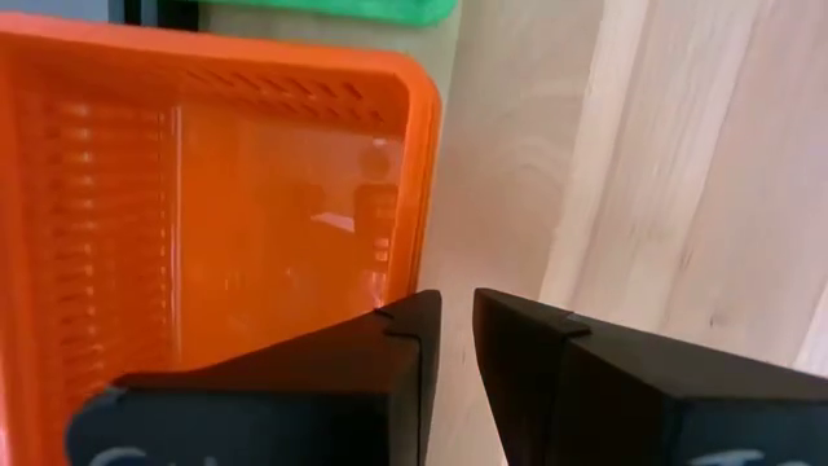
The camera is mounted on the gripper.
How far forward along the tool axis does the orange basket @ (233, 194) sit relative to the gripper's fingertips? (Unit: cm) Reply in plain English. About 7.0 centimetres along the axis.
sideways offset the orange basket @ (233, 194) vs gripper
(Unit: cm) Reply in plain English. Roughly 8.6 centimetres to the left.
Teleop check: in the wrist view, should I jog up or down to line up with the orange basket @ (233, 194), and how far? (Unit: cm) Reply in plain English. Around 1.3 centimetres up, I think.
